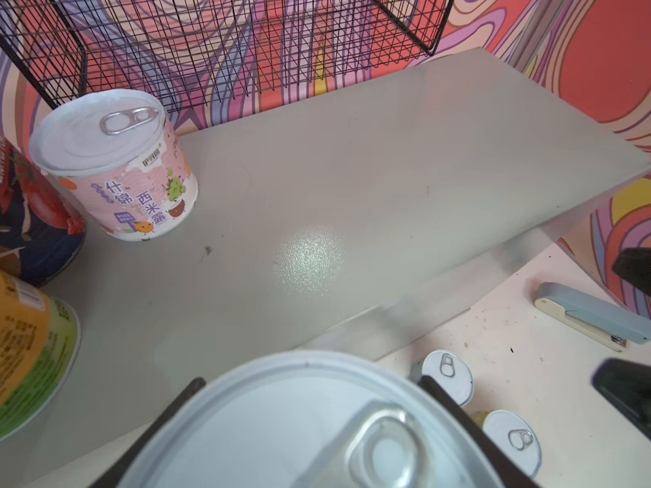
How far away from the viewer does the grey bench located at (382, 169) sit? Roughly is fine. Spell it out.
nine inches
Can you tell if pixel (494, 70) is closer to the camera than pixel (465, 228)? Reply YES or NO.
NO
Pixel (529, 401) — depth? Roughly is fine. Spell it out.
eighteen inches
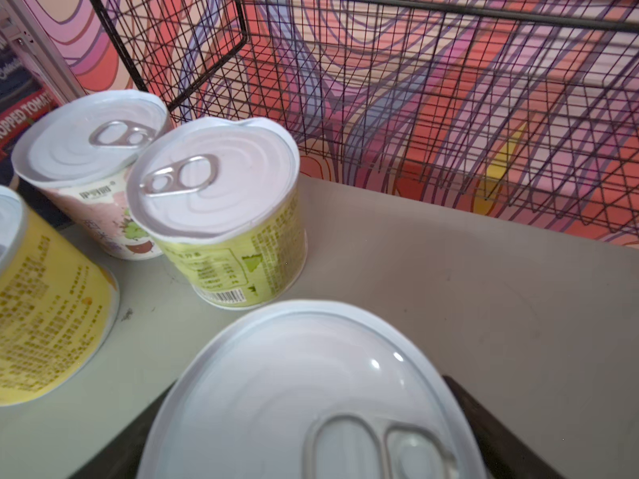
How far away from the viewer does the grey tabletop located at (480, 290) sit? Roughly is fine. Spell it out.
six inches
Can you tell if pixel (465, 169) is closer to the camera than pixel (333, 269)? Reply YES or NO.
NO
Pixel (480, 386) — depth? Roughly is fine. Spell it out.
five inches
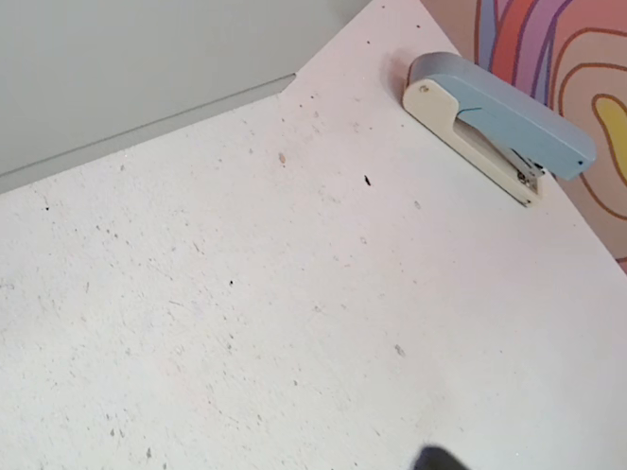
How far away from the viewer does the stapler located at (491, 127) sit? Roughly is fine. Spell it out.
twenty-three inches
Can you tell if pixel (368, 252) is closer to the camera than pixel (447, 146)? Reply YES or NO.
YES
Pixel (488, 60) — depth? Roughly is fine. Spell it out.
thirty inches
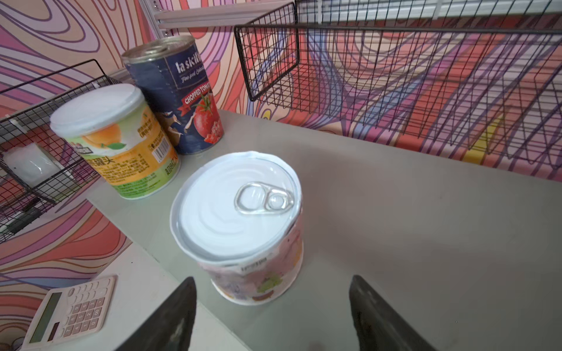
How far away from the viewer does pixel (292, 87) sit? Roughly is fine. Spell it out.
eighteen inches
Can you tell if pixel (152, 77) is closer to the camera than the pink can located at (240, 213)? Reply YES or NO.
NO
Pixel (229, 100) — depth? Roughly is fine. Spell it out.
twenty-four inches
